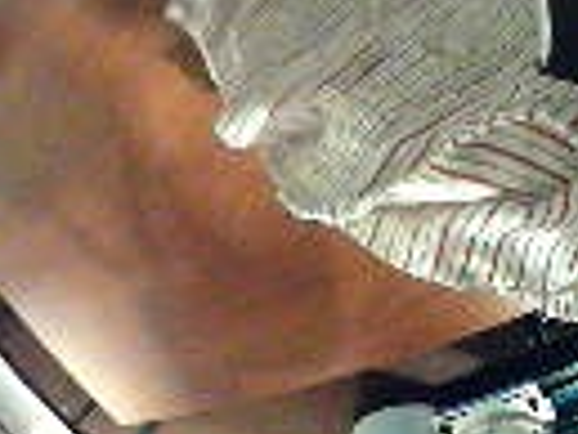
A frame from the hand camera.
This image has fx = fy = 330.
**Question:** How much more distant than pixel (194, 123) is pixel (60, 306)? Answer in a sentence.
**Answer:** Behind pixel (194, 123), at a greater camera distance, sits pixel (60, 306), by 127 mm.

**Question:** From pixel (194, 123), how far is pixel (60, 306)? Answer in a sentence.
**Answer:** As the crow flies, pixel (194, 123) to pixel (60, 306) is 324 mm.

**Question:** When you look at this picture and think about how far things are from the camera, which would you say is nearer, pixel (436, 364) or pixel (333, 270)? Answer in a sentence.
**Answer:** When pixel (436, 364) and pixel (333, 270) are compared by distance to the camera, the closer is pixel (333, 270).

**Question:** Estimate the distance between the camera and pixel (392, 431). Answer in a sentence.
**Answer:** Relative to the camera, pixel (392, 431) sits at a depth of 976 mm.

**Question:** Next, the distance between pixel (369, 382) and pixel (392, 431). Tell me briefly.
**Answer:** Straight-line distance, pixel (369, 382) to pixel (392, 431): 225 mm.

